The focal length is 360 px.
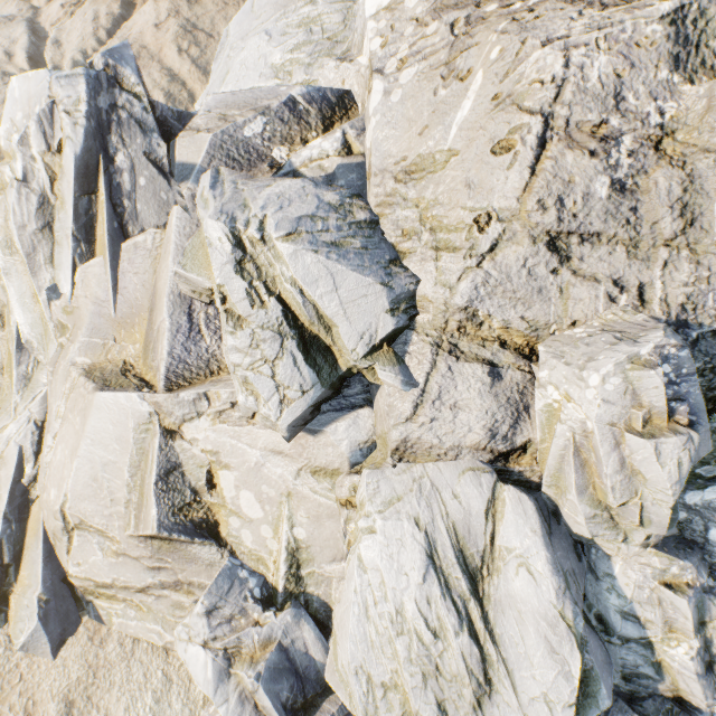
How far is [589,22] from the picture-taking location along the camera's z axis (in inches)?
265

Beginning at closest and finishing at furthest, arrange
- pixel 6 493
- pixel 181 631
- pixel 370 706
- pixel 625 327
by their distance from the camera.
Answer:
1. pixel 625 327
2. pixel 370 706
3. pixel 181 631
4. pixel 6 493

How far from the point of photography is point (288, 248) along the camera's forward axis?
7.56 meters

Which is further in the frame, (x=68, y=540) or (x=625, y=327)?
(x=68, y=540)

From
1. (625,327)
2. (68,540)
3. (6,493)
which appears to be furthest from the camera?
(6,493)

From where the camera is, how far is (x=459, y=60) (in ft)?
25.3

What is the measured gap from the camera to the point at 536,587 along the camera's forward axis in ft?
22.3

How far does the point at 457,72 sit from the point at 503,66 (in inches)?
39.1

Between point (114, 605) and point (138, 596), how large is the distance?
0.96 m

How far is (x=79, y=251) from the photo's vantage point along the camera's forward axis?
412 inches

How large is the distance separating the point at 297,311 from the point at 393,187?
3.64 metres

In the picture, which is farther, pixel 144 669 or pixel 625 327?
pixel 144 669

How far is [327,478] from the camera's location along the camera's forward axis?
8820mm

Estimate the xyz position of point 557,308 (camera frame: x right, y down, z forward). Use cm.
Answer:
(400, -100, 716)

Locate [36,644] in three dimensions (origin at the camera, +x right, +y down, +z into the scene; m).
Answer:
(-9.36, 8.35, 10.42)

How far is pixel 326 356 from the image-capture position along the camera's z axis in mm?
8266

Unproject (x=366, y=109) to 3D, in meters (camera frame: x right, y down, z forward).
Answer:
(0.21, -6.20, 8.92)

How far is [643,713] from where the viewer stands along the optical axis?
6.78 metres

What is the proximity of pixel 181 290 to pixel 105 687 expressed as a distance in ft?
36.8

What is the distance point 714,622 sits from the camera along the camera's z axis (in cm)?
659

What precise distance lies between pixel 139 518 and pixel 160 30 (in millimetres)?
25537

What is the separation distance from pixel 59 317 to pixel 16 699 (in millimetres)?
10772
